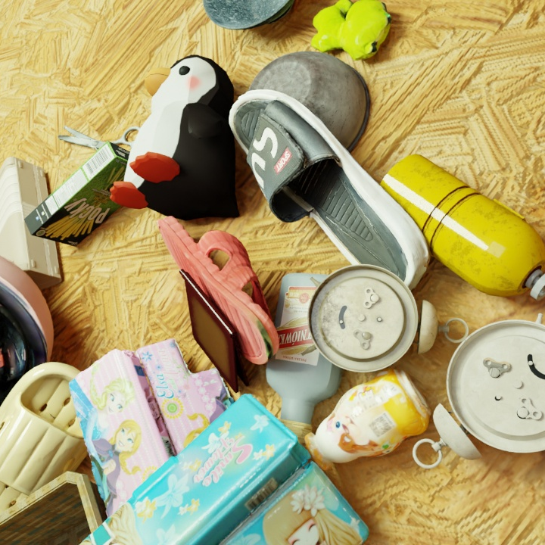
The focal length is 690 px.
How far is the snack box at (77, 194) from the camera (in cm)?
84.7
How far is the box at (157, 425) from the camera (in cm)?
68.2
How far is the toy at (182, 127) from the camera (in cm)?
78.8
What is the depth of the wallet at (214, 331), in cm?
69.1
